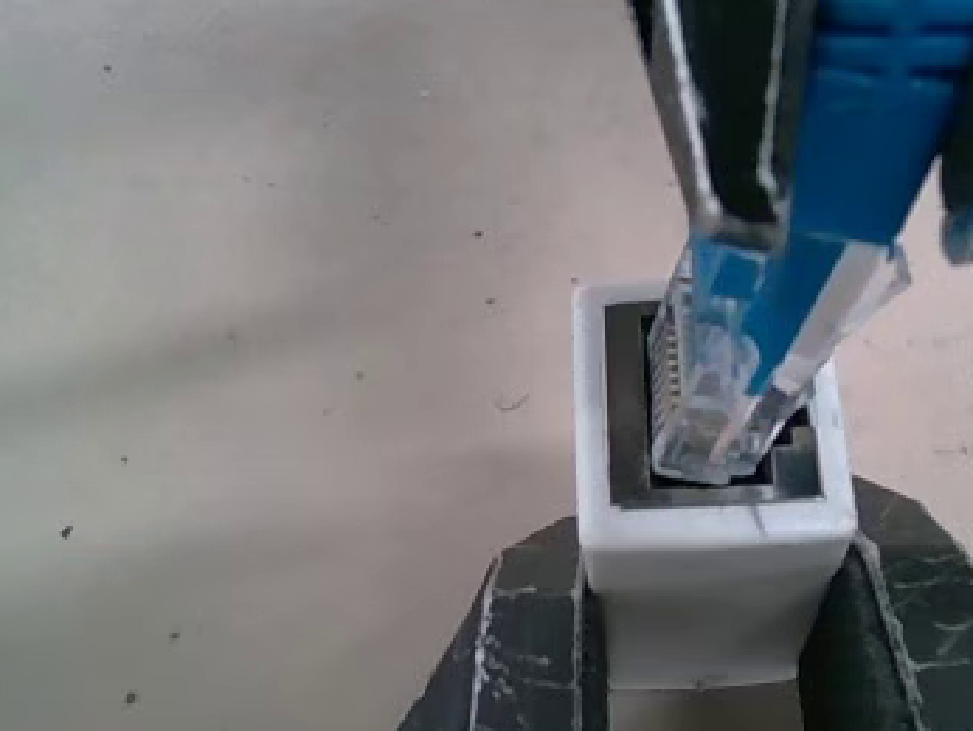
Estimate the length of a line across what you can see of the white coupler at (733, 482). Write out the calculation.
True size: about 1.9 cm
Endpoints: (575, 488), (850, 479)
Size in pixels = sqrt((850 - 575)^2 + (488 - 479)^2) = 275 px
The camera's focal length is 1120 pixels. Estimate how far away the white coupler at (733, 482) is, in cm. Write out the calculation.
Distance = focal length * true size / size in pixels = 1120 * 1.9 / 275 = 7.7 cm
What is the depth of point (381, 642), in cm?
10.6
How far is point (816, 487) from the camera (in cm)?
7.8
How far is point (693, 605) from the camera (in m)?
0.084
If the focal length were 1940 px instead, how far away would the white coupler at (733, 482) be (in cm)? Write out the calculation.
Distance = focal length * true size / size in pixels = 1940 * 1.9 / 275 = 13.4 cm
